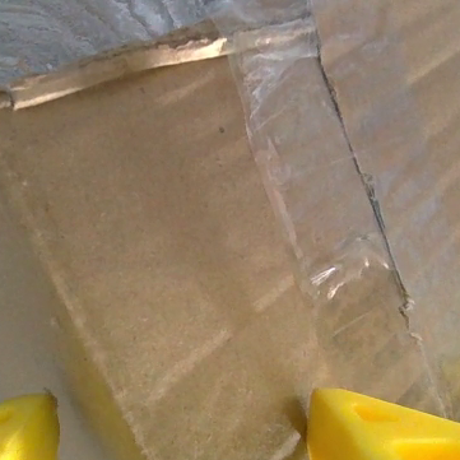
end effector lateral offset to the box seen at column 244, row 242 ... 1.1 cm right.
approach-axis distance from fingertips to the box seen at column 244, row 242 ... 0.8 cm.
